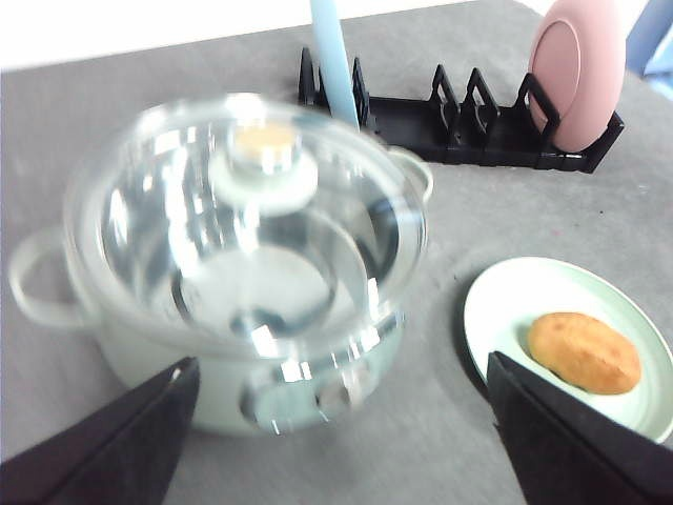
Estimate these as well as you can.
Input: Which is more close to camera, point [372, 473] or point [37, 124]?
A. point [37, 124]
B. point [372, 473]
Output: B
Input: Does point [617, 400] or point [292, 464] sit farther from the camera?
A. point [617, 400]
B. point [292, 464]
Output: A
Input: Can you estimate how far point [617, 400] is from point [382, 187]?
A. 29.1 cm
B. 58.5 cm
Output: A
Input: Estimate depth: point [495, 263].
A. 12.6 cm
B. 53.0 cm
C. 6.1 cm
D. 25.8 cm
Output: B
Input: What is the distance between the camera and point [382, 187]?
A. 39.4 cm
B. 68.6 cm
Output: A
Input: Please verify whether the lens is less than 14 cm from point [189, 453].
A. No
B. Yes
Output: A
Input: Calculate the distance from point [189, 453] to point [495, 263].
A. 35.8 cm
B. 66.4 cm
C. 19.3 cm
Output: A
